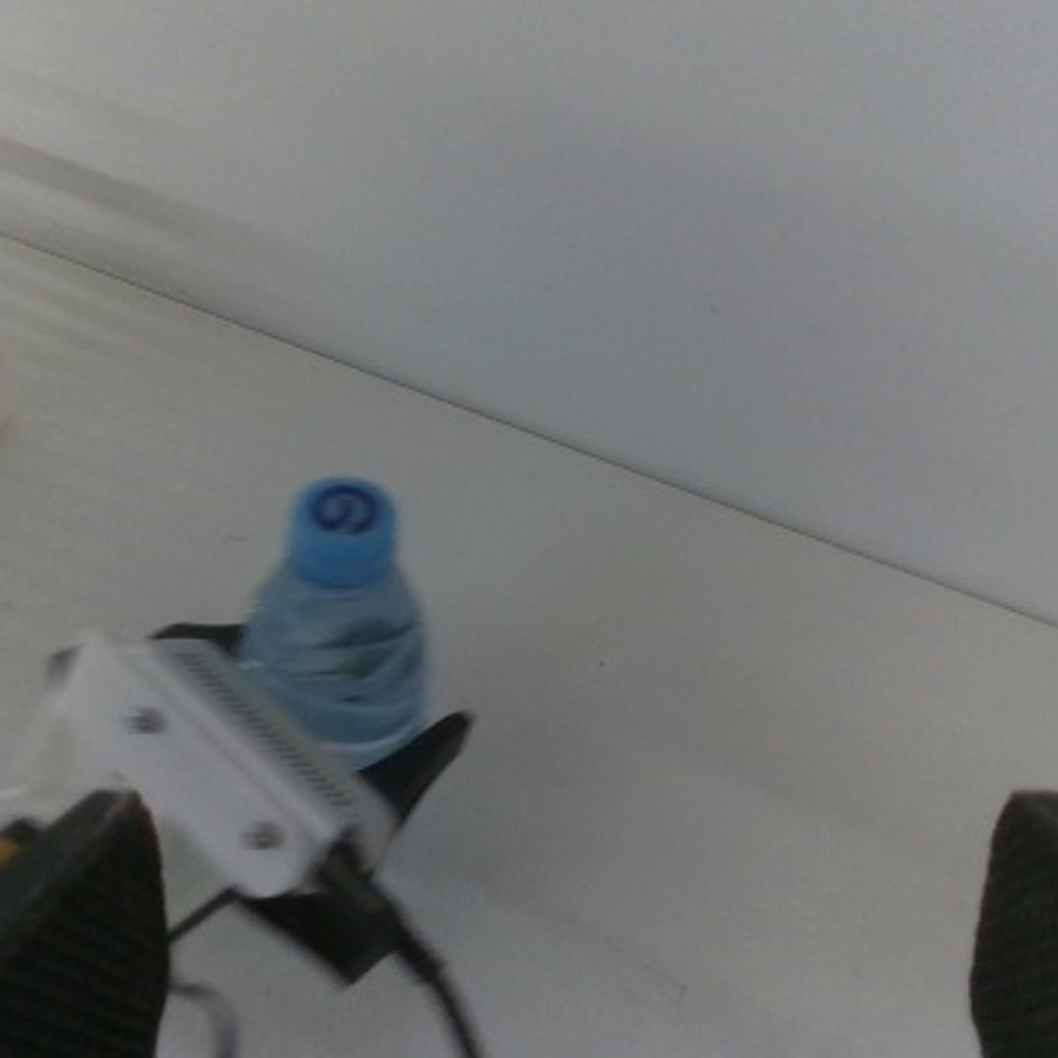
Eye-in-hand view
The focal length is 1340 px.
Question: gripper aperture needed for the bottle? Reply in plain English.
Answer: That'd be about 2.2 inches.

